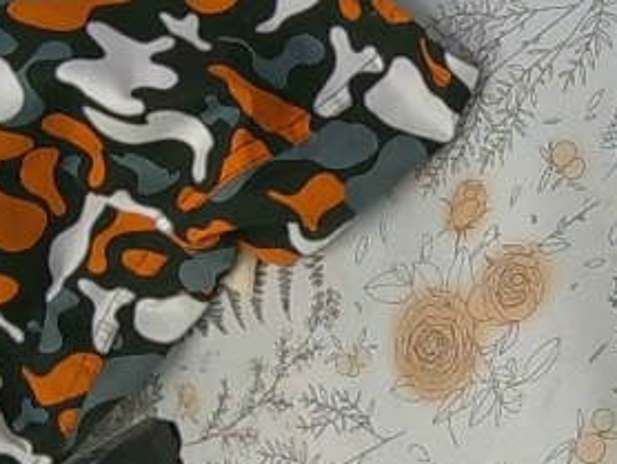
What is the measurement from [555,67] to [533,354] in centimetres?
10.7

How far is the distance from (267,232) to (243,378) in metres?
0.083

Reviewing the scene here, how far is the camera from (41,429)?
42.1 centimetres

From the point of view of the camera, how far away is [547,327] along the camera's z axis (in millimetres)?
305

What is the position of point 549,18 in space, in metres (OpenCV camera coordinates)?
(0.091, -0.080, 0.327)

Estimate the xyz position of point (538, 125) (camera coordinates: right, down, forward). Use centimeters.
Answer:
(8.6, -4.0, 32.2)

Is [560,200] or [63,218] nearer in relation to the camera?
[560,200]

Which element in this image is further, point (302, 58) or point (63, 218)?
point (63, 218)

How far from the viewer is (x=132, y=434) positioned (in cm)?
13.5

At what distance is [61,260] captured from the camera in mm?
423

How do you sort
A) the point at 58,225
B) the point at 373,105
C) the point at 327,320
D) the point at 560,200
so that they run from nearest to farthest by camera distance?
1. the point at 560,200
2. the point at 373,105
3. the point at 327,320
4. the point at 58,225

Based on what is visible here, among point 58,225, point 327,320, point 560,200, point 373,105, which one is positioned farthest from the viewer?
point 58,225

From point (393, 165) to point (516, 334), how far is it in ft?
0.265

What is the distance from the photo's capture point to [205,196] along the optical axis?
13.70 inches

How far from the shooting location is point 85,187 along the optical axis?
0.405m

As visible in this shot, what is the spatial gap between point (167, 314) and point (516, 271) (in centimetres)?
17.9

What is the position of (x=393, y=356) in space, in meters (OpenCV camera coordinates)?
(0.035, 0.051, 0.353)

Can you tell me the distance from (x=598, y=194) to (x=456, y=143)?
68mm

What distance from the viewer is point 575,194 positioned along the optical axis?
306mm

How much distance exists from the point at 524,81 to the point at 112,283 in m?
0.209

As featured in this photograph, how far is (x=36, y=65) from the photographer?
348 millimetres

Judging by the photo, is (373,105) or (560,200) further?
(373,105)

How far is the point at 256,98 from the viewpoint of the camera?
13.69 inches
